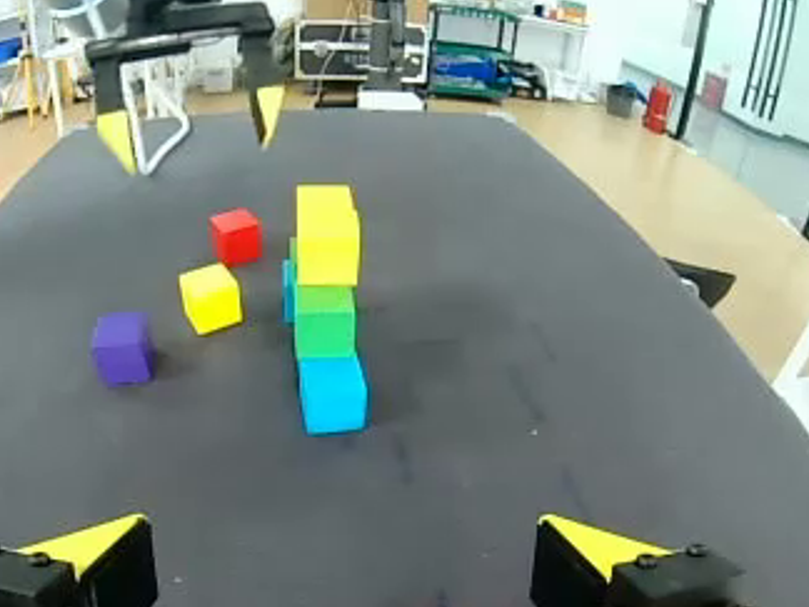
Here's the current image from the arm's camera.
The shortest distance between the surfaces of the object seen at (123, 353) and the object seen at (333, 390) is 0.090m.
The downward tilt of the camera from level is 36 deg.
